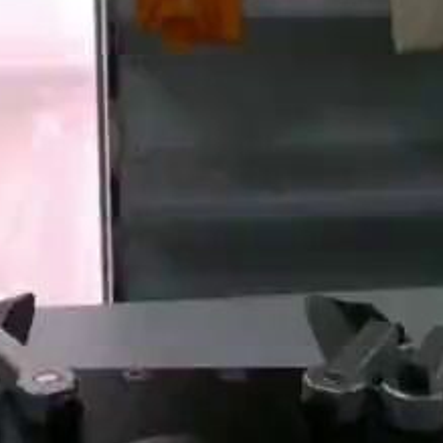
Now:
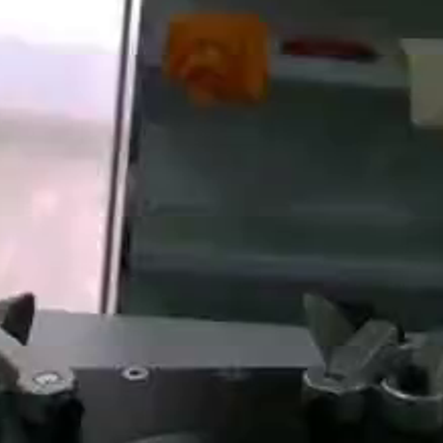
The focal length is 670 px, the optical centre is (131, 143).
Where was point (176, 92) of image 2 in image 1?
[155, 33]
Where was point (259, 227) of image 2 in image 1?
[250, 163]
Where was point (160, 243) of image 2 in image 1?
[150, 194]
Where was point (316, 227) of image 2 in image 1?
[307, 156]
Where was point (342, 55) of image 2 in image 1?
out of view
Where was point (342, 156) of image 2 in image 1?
[329, 81]
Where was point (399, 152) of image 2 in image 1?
[386, 70]
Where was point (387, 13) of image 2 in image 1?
out of view
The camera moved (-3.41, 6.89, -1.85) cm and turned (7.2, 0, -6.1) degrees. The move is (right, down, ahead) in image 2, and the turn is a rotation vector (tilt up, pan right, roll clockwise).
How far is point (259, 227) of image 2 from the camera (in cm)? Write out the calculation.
Same point in image 1: (250, 163)
Lens distortion: small
Without the rotation = (250, 163) rotated by (-7.2, 0, 6.1) degrees = (244, 261)
Parallax in y = 261 - 227 = 34 px
Pixels from centre = 261 - 143 = 118 px
Depth = (focal length * move down - pixels from centre * move ahead) / parallax = (670 * 6.89 - 118 * (-1.85)) / 34 = (4616.3 - (-218.3)) / 34 = 4834.6 / 34 = 142.2 cm
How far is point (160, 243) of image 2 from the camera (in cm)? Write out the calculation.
Same point in image 1: (150, 194)
Lens distortion: small
Without the rotation = (150, 194) rotated by (-7.2, 0, 6.1) degrees = (140, 282)
Parallax in y = 282 - 243 = 39 px
Pixels from centre = 282 - 143 = 139 px
Depth = (focal length * move down - pixels from centre * move ahead) / parallax = (670 * 6.89 - 139 * (-1.85)) / 39 = (4616.3 - (-257.15)) / 39 = 4873.45 / 39 = 125.0 cm
